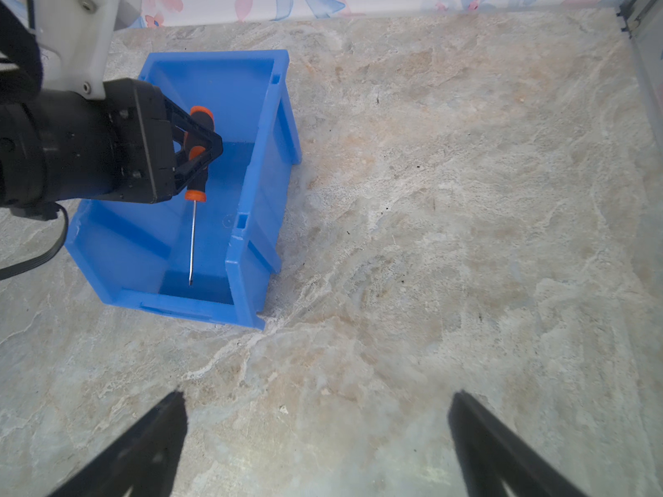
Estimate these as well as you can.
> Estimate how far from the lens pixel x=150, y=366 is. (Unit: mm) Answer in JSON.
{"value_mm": 289}
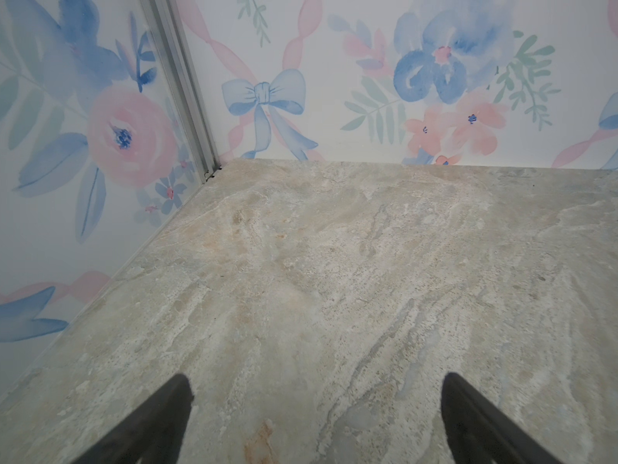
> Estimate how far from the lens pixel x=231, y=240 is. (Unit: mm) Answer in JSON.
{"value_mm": 311}
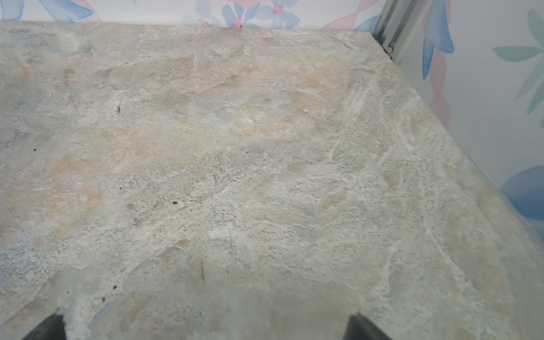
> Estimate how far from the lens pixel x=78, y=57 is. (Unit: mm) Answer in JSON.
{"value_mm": 280}
